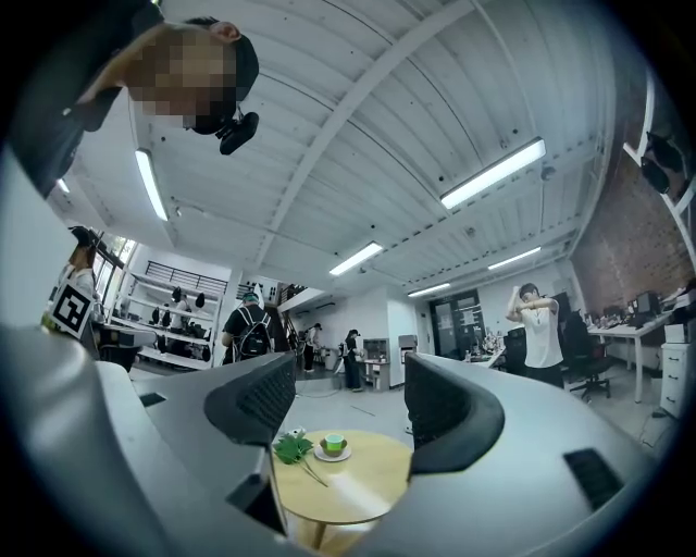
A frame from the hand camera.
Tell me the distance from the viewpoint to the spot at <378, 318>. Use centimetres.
Along the camera's viewing axis, the spot at <378, 318> is 436.3 centimetres out.

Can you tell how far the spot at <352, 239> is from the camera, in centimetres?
Looking through the camera, the spot at <352, 239> is about 277.0 centimetres away.

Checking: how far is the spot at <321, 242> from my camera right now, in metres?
The spot at <321, 242> has a depth from the camera of 2.819 metres.

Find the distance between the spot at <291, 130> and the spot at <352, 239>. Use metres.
The spot at <352, 239> lies at a distance from the spot at <291, 130> of about 1.861 metres.

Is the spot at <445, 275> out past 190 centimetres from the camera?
Yes

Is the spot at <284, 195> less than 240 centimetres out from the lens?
Yes

